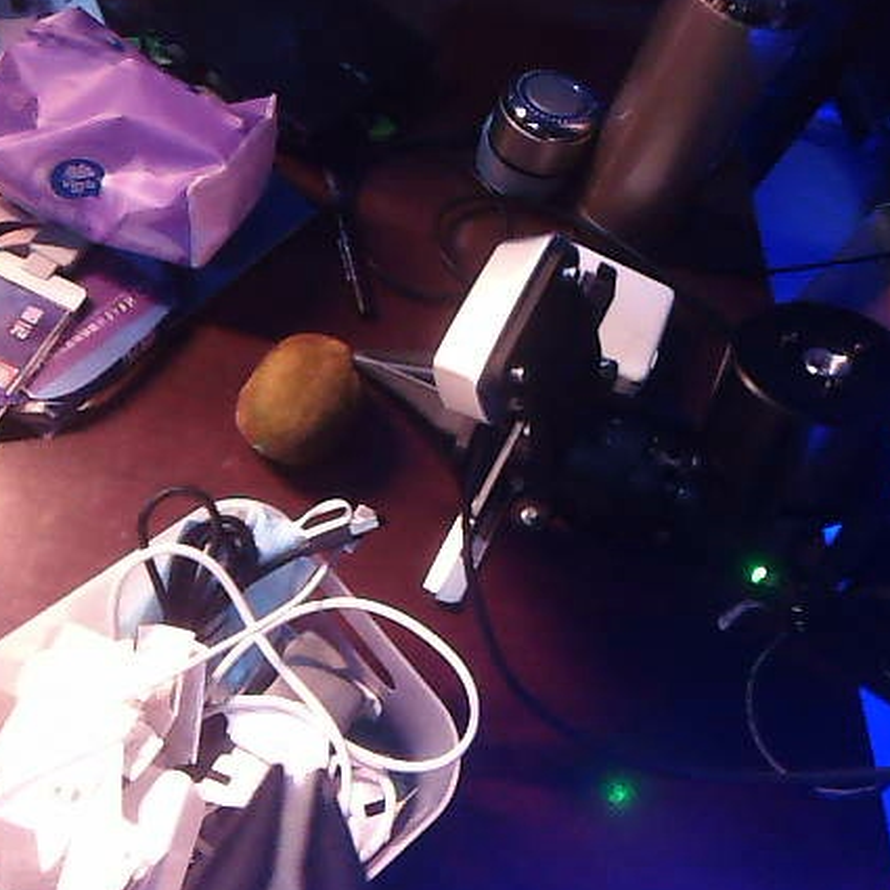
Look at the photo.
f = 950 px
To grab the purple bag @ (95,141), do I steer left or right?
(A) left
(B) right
A
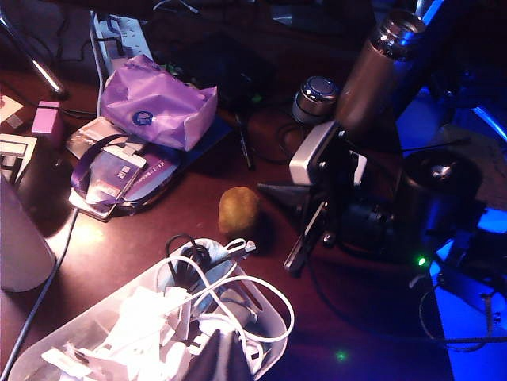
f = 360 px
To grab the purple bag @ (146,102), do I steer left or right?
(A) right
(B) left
B
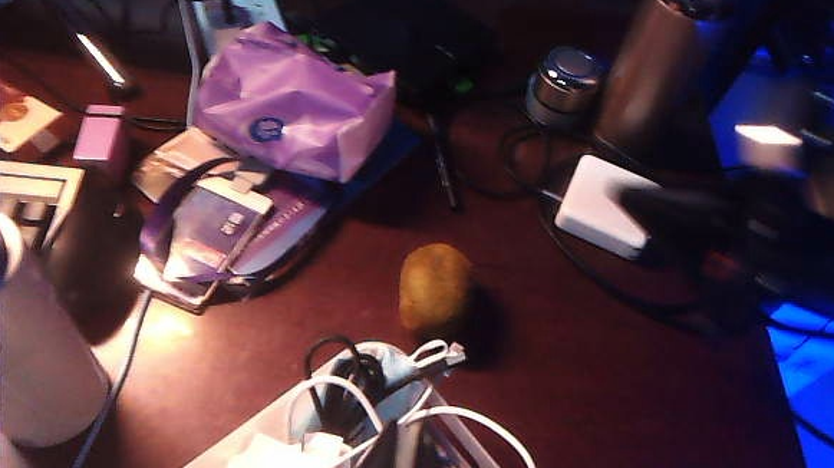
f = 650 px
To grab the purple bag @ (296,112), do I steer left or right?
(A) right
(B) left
B
